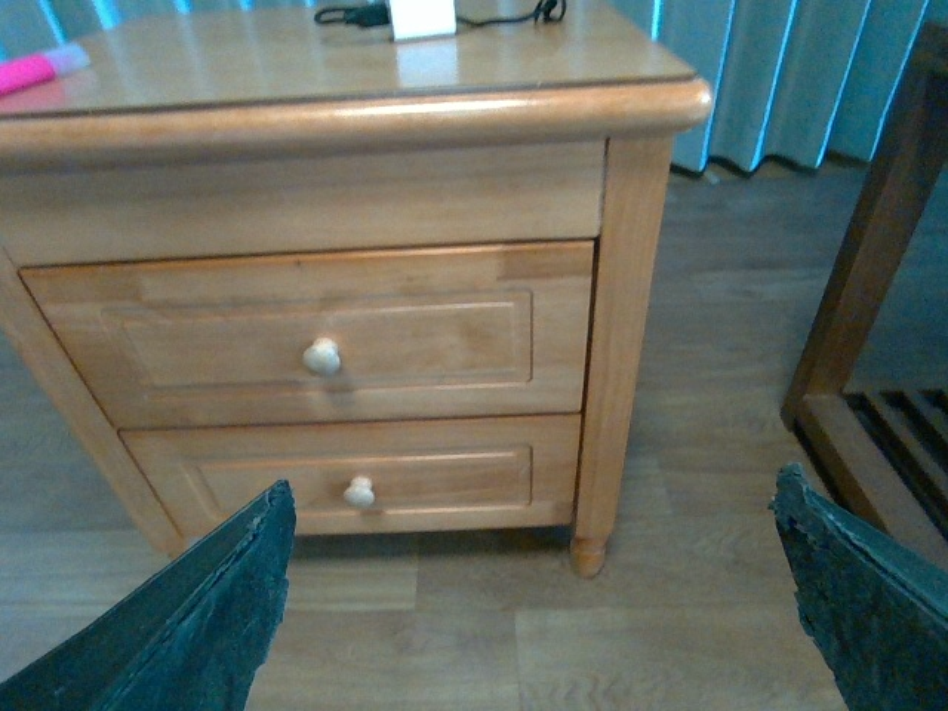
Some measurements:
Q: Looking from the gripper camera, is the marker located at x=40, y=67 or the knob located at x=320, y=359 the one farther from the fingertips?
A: marker
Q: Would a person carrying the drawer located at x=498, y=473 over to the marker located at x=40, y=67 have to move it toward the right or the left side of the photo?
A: left
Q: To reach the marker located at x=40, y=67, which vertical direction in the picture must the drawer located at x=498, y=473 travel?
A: up
